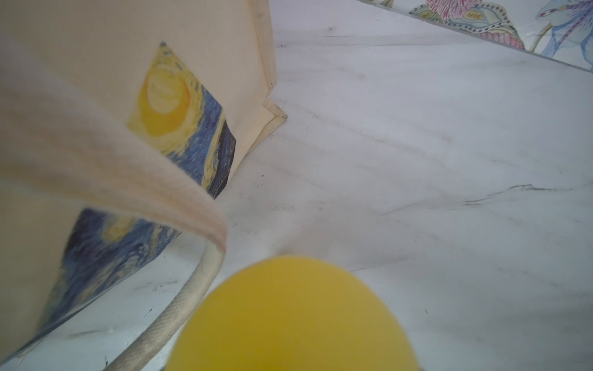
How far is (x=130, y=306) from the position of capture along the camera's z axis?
214 mm

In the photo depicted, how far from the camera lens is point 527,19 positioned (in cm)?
33.1

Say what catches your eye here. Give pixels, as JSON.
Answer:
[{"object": "yellow cap", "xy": [295, 314]}]

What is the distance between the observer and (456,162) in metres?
0.266

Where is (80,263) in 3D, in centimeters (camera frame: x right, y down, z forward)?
(-7.5, 2.9, 7.4)

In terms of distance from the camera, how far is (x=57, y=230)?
2.44 inches

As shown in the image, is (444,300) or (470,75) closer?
(444,300)

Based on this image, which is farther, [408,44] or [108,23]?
[408,44]

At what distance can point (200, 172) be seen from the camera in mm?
132

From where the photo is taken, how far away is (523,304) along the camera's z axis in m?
0.218

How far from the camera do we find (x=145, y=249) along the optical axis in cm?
11.5

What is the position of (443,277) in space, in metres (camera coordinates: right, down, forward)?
(0.168, 0.101, 0.225)

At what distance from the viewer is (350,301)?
95 mm

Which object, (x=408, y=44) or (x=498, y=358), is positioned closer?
(x=498, y=358)

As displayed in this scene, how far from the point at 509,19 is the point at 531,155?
0.747ft

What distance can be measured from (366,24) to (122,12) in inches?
14.87

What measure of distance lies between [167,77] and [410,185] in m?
0.268

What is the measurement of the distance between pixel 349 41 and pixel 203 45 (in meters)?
0.301
